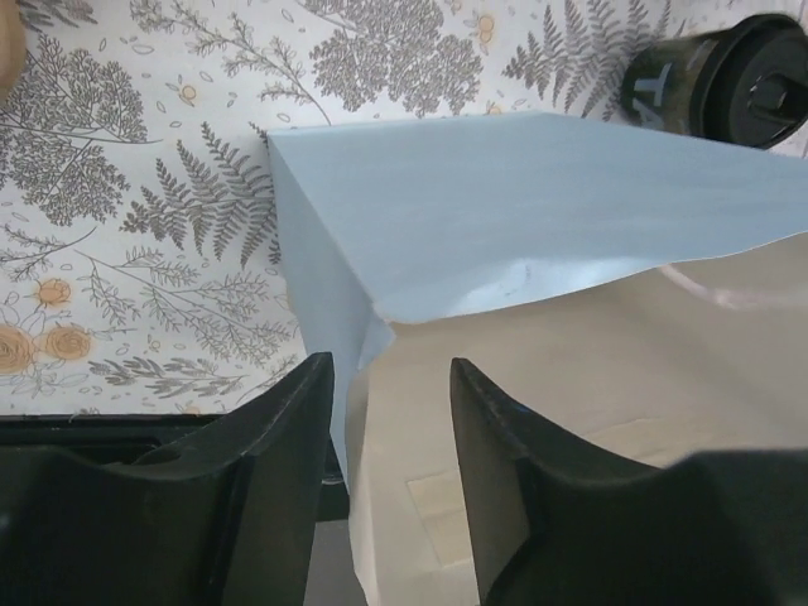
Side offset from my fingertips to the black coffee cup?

0.201 metres to the right

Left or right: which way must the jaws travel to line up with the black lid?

right

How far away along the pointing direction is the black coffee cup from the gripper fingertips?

0.210 metres

